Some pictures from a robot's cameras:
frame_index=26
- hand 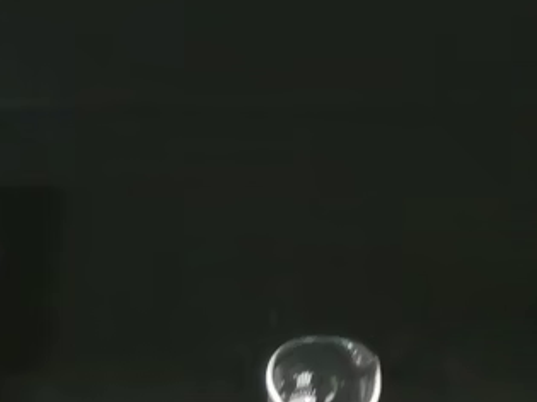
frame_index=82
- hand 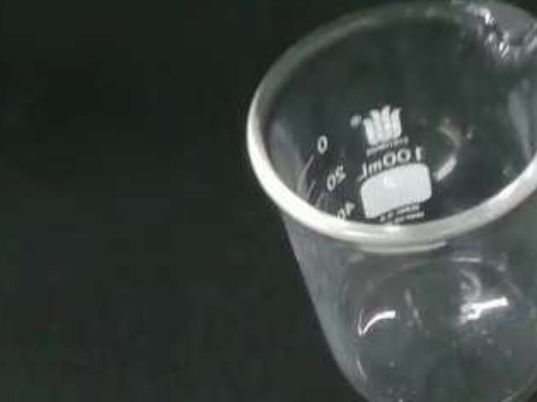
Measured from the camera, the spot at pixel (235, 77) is 29.6 centimeters away.
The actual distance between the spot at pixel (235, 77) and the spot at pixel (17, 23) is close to 8.4 centimeters.
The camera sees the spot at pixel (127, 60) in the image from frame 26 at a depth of 79.2 centimeters.
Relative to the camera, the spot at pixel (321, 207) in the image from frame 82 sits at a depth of 21.5 centimeters.
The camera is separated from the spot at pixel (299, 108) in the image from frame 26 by 76.1 centimeters.
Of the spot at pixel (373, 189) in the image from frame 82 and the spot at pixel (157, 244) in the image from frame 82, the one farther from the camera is the spot at pixel (157, 244) in the image from frame 82.
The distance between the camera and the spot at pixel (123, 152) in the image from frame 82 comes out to 28.9 centimeters.
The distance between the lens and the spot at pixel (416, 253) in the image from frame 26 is 66.1 centimeters.
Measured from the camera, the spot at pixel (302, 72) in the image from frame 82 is 19.7 centimeters away.
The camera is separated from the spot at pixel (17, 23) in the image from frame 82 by 33.2 centimeters.
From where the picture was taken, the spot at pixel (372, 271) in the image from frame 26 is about 64.6 centimeters away.
